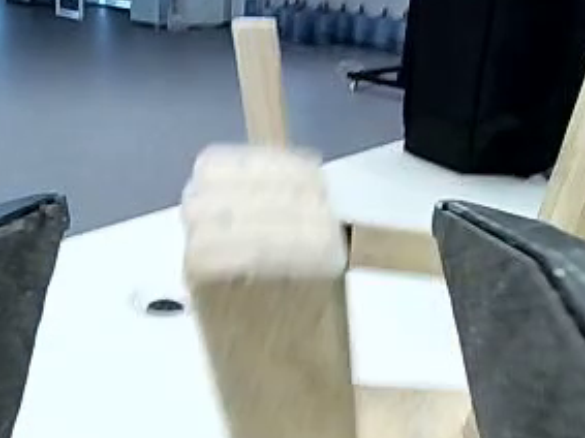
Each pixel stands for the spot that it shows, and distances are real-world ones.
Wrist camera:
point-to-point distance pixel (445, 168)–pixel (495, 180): 6 cm.
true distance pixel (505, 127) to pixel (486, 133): 2 cm.
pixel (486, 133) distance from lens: 74 cm.
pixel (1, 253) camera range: 8 cm.
